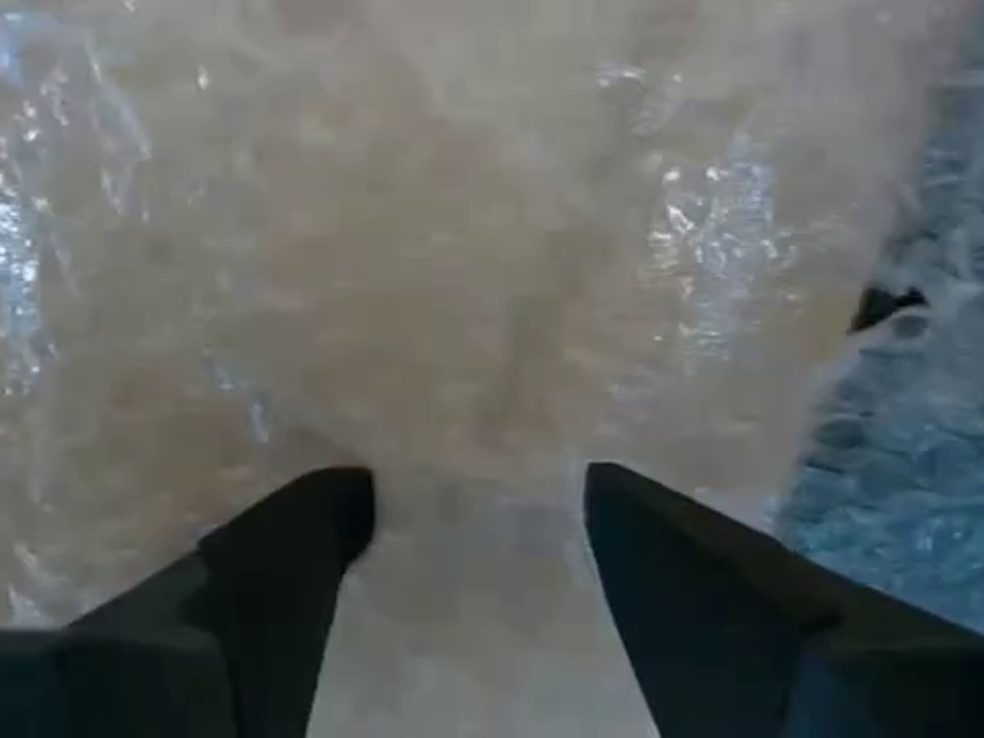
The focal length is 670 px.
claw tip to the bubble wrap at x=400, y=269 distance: 3.8 centimeters
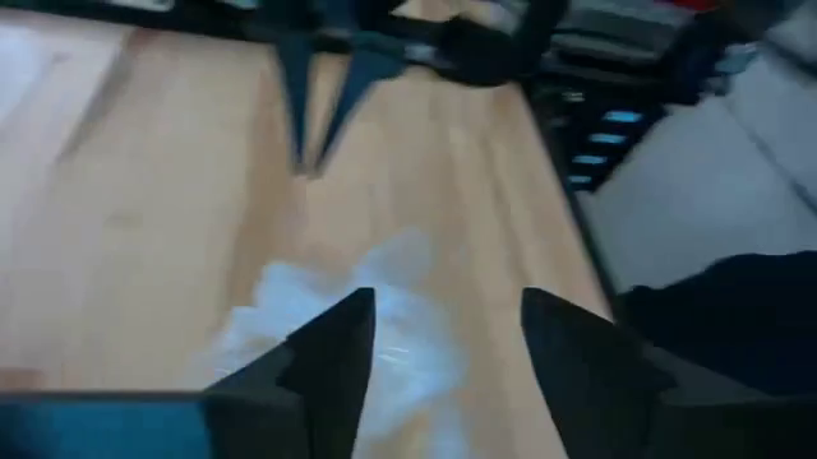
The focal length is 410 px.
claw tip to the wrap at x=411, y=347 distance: 19.9 centimeters
